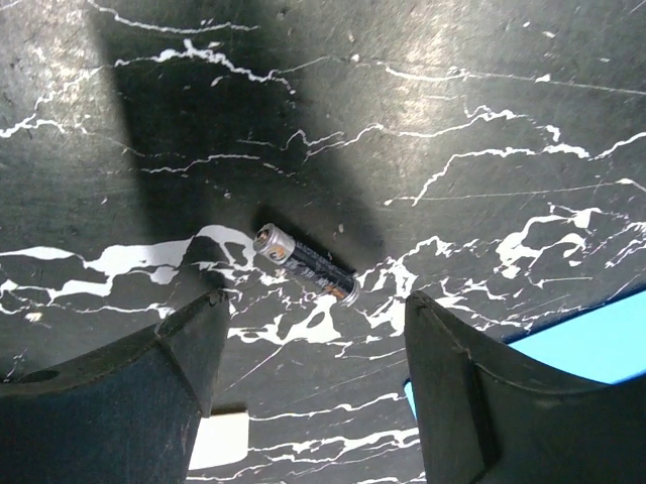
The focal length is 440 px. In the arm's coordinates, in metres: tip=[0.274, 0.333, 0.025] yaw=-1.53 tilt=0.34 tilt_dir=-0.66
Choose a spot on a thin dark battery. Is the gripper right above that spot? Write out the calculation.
Thin dark battery: pixel (289, 252)
Spot straight below the gripper: (309, 286)
Gap right in the picture ≈ -0.006 m
Gap up in the picture ≈ 0.018 m
Picture right, in the arm's axes = (cos(yaw), sin(yaw)) = (cos(-1.53), sin(-1.53)) = (0.041, -0.999)
Picture up, in the arm's axes = (-sin(yaw), cos(yaw)) = (0.999, 0.041)
Move = gap right * picture right + gap up * picture up = -0.006 * (0.041, -0.999) + 0.018 * (0.999, 0.041) = (0.018, 0.007) m
Goal = tip + move = (0.274, 0.333) + (0.018, 0.007) = (0.292, 0.340) m
Distance to move = sqrt(0.018^2 + 0.007^2) = 0.019 m
Lined up (within 0.02 m)? 0.019 < 0.02, so yes
